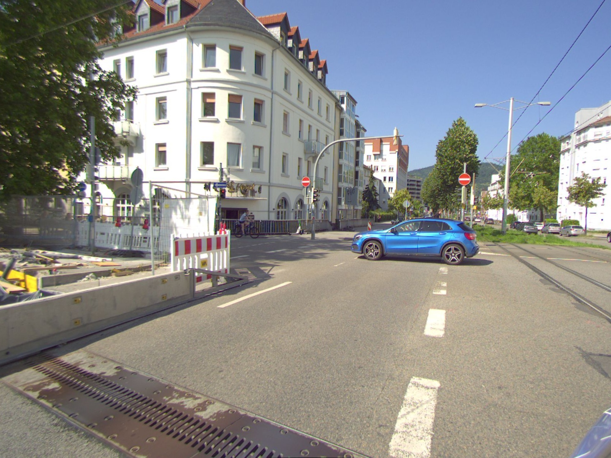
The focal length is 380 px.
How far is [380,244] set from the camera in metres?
13.3

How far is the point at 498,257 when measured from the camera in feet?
47.2

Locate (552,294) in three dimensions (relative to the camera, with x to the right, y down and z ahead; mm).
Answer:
(4851, 1246, 7381)

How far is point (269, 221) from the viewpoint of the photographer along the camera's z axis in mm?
25392

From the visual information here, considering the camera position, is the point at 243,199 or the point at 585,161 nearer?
the point at 243,199

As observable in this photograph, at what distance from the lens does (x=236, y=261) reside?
12.0m

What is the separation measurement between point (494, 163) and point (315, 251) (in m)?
26.7

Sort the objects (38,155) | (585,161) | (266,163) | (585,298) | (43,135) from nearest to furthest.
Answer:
(585,298), (43,135), (38,155), (266,163), (585,161)

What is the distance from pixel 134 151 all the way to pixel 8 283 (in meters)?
25.8

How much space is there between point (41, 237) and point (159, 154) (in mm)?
16353

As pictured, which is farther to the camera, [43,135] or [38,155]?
[38,155]

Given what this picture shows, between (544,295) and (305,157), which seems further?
(305,157)

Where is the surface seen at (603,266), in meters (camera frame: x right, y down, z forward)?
(9.85, 1.19, 12.39)

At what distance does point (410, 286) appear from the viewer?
8199 millimetres

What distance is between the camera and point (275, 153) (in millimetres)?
30287

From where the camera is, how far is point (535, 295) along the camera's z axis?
24.1 ft

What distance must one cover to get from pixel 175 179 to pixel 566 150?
76.4 metres

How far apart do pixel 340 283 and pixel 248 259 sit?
16.4ft

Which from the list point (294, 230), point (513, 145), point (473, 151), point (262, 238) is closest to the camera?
point (262, 238)

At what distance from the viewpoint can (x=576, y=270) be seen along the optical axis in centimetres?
1161

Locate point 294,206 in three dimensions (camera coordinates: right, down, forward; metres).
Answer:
(-1.03, -1.99, 34.51)

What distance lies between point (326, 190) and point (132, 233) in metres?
31.1

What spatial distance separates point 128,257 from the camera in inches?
478
